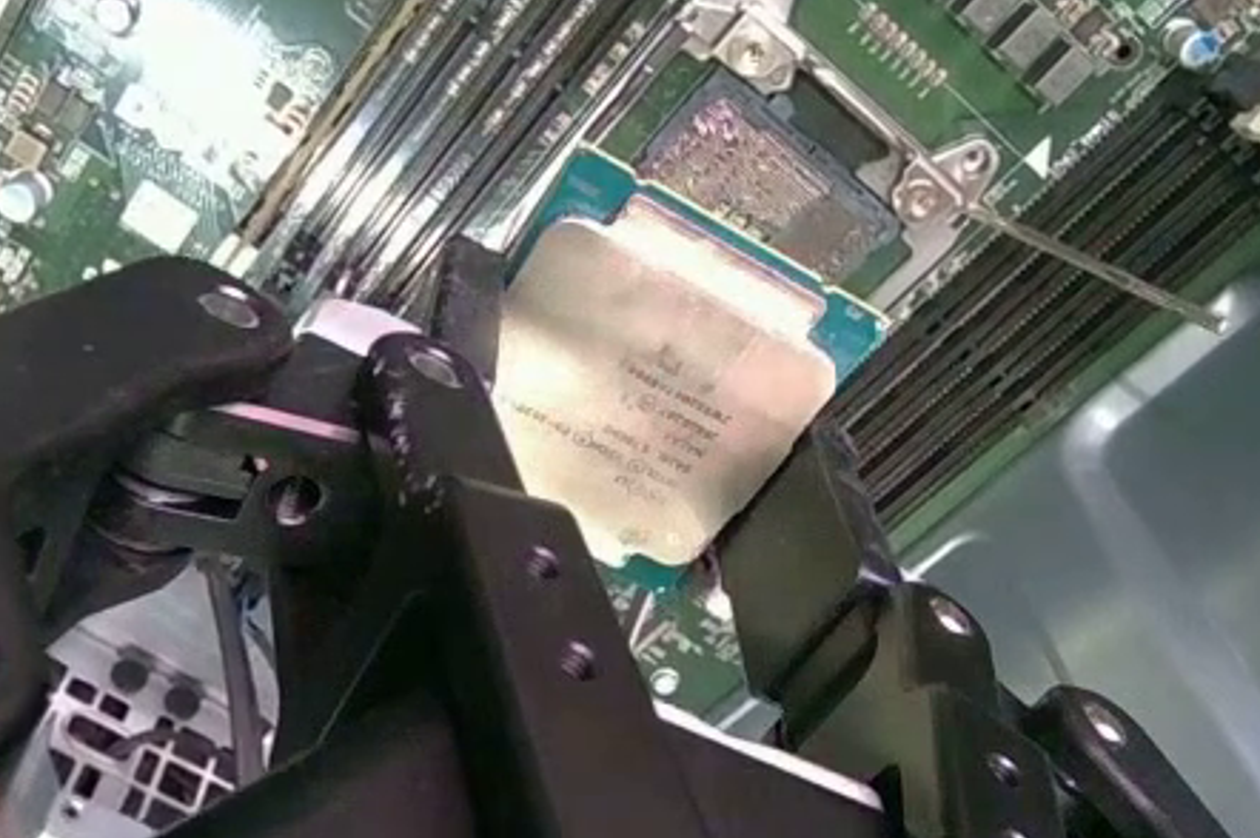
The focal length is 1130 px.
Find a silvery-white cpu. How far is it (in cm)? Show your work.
Position in the image: (662, 394)
Edge pixels: (505, 294), (781, 460)
Apparent span = sqrt((781 - 505)**2 + (460 - 294)**2) = 322 px
Actual span ~ 4.2 cm
Depth = focal length * actual span / apparent span = 1130 * 4.2 / 322 = 14.7 cm
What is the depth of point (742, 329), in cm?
13.8
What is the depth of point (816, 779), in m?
0.091
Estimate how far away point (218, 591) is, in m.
0.267
